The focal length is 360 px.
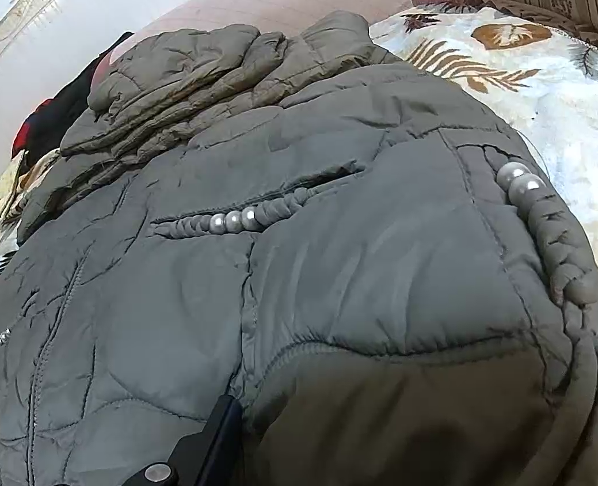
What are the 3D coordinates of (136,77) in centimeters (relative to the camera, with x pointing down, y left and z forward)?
(-18.9, 17.5, 33.0)

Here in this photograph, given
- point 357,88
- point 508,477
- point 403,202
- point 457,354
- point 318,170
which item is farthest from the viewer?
point 357,88

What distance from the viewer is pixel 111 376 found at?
0.12 m

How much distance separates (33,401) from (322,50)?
0.35m

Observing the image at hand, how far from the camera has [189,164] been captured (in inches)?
9.90

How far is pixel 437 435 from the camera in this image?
0.218 feet

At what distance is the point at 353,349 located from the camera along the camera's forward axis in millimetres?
96

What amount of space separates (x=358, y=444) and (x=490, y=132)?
13.8 centimetres

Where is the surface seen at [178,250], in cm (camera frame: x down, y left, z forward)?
(0.2, 6.0, 17.0)

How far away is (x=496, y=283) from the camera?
8.5 cm

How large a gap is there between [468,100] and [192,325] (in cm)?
17.4

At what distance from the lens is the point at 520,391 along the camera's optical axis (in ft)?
0.21

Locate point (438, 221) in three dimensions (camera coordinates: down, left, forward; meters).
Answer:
(-0.008, -0.044, 0.107)

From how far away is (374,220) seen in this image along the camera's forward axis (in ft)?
0.40

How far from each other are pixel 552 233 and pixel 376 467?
8.7 centimetres

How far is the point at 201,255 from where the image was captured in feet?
0.52

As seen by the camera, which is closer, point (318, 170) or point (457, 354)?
point (457, 354)

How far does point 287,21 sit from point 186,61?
35.5 cm

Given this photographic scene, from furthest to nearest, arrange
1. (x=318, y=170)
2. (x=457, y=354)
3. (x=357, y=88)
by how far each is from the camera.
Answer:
(x=357, y=88) → (x=318, y=170) → (x=457, y=354)

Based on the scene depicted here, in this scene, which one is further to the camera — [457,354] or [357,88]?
[357,88]

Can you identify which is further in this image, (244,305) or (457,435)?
(244,305)

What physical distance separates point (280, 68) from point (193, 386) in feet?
0.98

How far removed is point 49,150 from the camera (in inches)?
29.50
